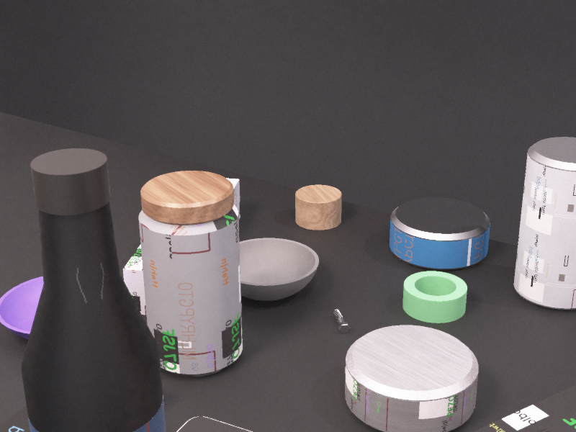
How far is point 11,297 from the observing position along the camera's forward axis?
703mm

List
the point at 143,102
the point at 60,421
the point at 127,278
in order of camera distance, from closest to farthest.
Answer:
the point at 60,421, the point at 127,278, the point at 143,102

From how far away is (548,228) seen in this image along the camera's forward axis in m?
0.687

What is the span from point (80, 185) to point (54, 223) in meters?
0.020

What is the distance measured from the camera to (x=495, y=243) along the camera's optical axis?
822mm

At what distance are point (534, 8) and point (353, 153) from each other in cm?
32.0

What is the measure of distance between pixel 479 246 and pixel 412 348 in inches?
7.82

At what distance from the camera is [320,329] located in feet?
2.269

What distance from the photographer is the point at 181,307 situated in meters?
0.607

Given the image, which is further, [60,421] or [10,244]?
[10,244]

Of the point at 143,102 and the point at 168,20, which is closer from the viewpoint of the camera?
the point at 168,20

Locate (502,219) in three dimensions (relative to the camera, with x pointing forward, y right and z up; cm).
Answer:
(115.4, 26.8, -0.4)

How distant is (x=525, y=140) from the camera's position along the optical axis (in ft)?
3.607

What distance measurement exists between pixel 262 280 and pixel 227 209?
0.547 ft

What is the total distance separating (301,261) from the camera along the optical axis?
761 mm

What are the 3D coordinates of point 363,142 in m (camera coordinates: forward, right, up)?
(1.235, 0.101, 0.099)

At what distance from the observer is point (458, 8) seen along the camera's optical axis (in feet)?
3.579
